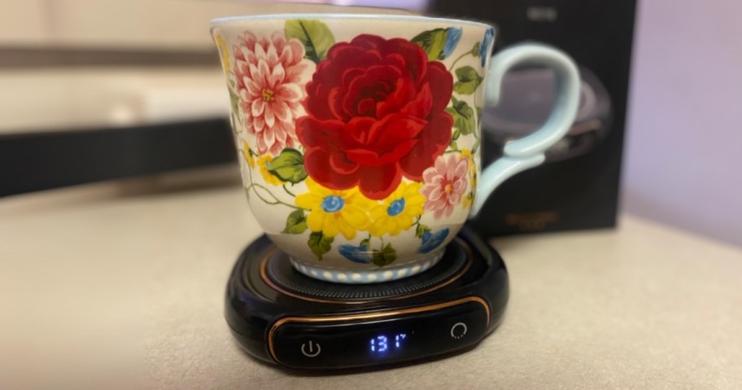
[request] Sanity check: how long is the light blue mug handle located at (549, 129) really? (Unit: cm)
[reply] approximately 7.2cm
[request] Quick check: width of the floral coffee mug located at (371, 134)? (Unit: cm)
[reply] approximately 11.2cm
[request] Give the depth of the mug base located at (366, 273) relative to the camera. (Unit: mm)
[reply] approximately 254mm
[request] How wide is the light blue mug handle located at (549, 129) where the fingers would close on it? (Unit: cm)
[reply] approximately 3.5cm
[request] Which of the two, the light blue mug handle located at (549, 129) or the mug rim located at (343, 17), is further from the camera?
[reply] the light blue mug handle
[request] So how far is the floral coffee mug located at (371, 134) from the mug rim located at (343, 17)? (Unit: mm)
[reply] approximately 38mm
